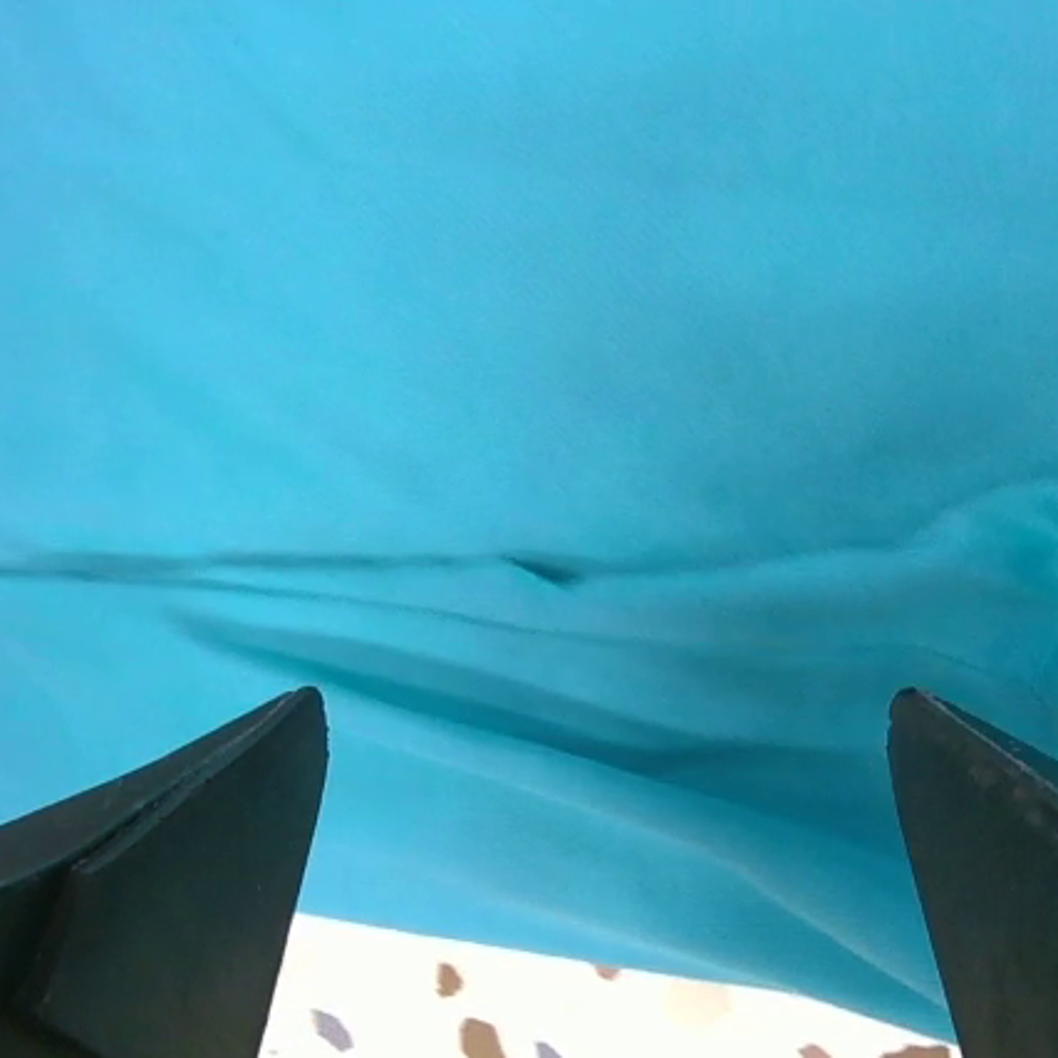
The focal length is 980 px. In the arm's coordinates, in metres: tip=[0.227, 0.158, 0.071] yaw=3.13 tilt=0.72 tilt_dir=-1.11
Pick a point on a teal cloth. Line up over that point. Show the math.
Teal cloth: pixel (620, 382)
Spot straight below the gripper: (706, 624)
Offset right in the picture ≈ -0.018 m
Offset up in the picture ≈ 0.047 m
Picture right, in the arm's axes = (cos(yaw), sin(yaw)) = (cos(3.13), sin(3.13)) = (-1.000, 0.012)
Picture up, in the arm's axes = (-sin(yaw), cos(yaw)) = (-0.012, -1.000)
Move = offset right × picture right + offset up × picture up = -0.018 × (-1.000, 0.012) + 0.047 × (-0.012, -1.000) = (0.017, -0.047) m
New position = tip + move = (0.227, 0.158) + (0.017, -0.047) = (0.244, 0.111) m
Distance to move = √(0.017² + (-0.047)²) = 0.050 m
Lined up already (within 0.02 m)? 0.050 ≥ 0.02, so no
